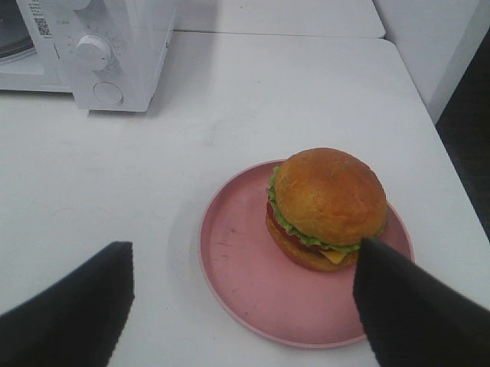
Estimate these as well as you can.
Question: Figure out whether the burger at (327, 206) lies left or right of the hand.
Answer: The lateral correction needed for the burger at (327, 206) is to the right.

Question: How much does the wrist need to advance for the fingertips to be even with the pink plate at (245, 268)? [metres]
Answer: Looking down the gripper's axis, the fingertips are behind the pink plate at (245, 268) by 0.217m.

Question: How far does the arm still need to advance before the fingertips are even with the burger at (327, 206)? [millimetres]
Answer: The forward distance from the fingertips along the tool axis to the burger at (327, 206) is 184mm.

